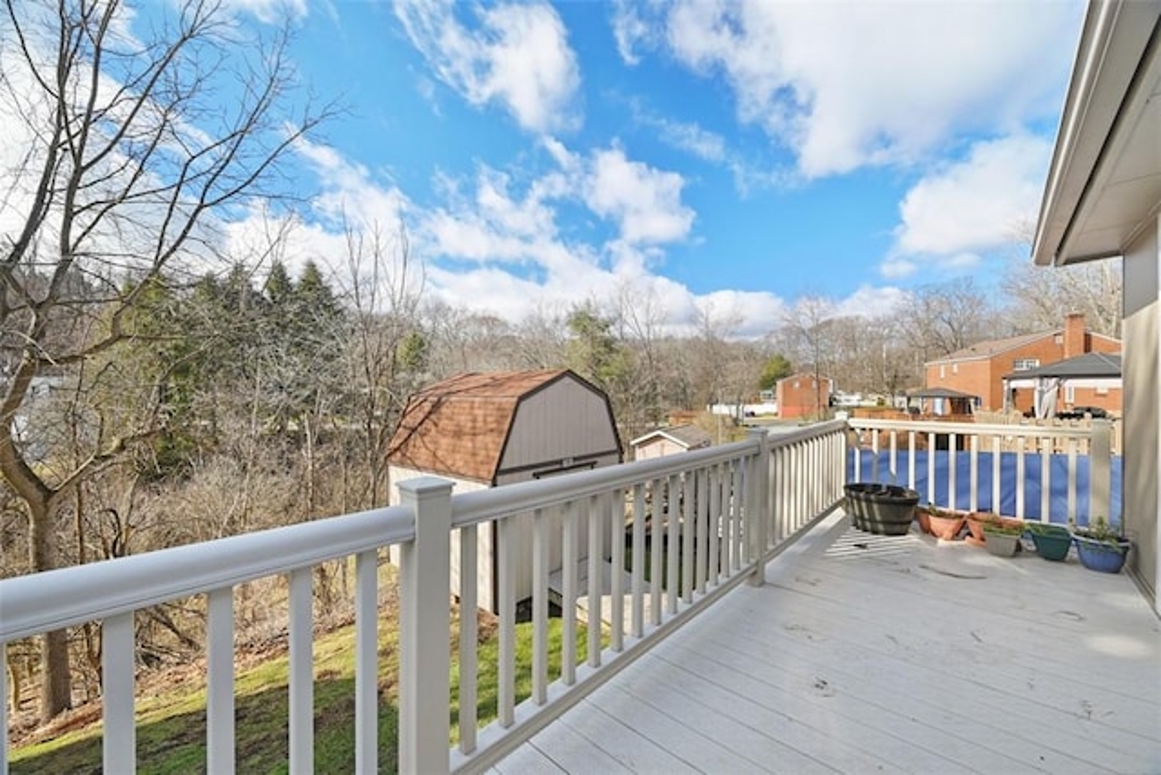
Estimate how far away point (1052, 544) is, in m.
3.33
